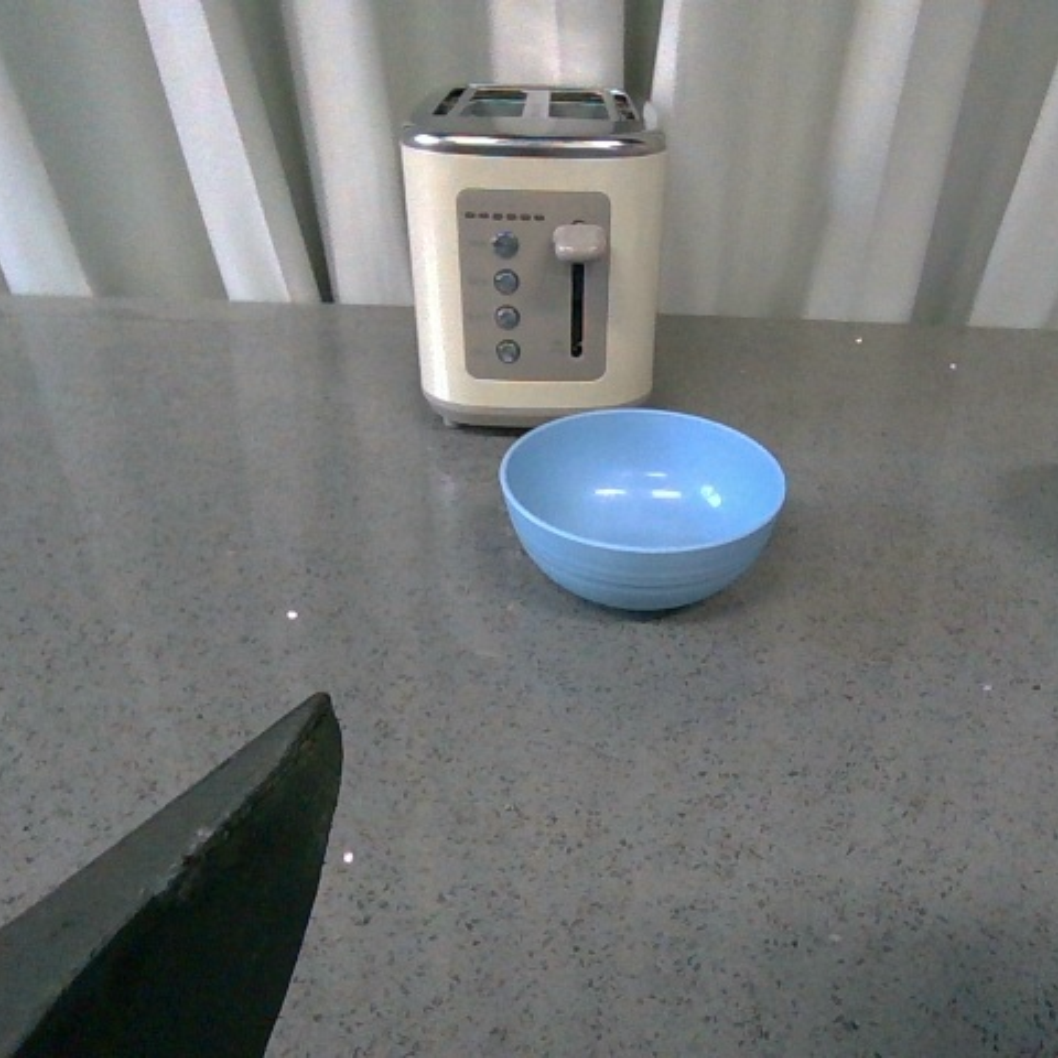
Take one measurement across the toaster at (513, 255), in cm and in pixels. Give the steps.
Actual size ≈ 14.2 cm
Edge pixels: (413, 255), (657, 255)
Apparent size = 657 - 413 = 244 px
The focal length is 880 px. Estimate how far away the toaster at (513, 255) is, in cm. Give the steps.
Distance from the camera = focal length × actual size / apparent size = 880 × 14.2 / 244 = 51.2 cm
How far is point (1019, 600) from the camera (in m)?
0.436
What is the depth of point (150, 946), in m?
0.066
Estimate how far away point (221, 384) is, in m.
0.642
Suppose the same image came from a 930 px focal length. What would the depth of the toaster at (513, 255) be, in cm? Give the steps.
Distance from the camera = focal length × actual size / apparent size = 930 × 14.2 / 244 = 54.1 cm
